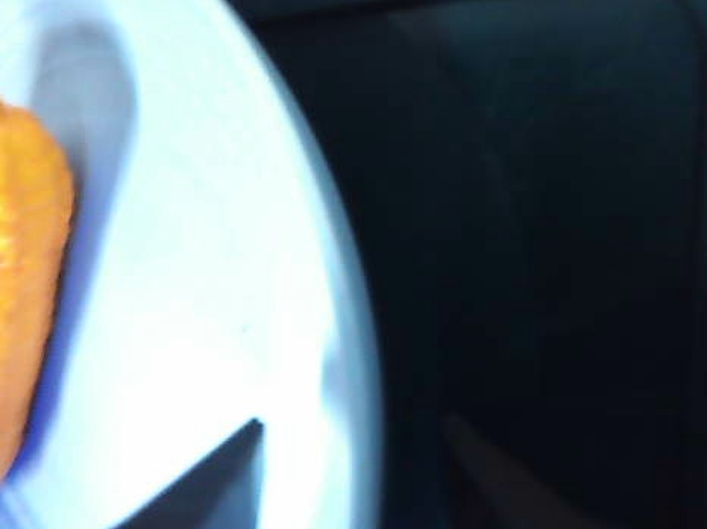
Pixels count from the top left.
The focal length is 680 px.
<question>Is the gap between the camera and the spot at (140, 28) smaller than 20cm?</question>
<answer>yes</answer>
<question>The spot at (119, 47) vs the spot at (537, 406), which is nearer the lens?</question>
<answer>the spot at (537, 406)</answer>
<question>More than 40cm between the camera and the spot at (70, 382)?</question>
<answer>no</answer>
<question>what's the gap in depth from the spot at (472, 349) to the spot at (190, 432)</question>
<answer>about 3.8cm</answer>
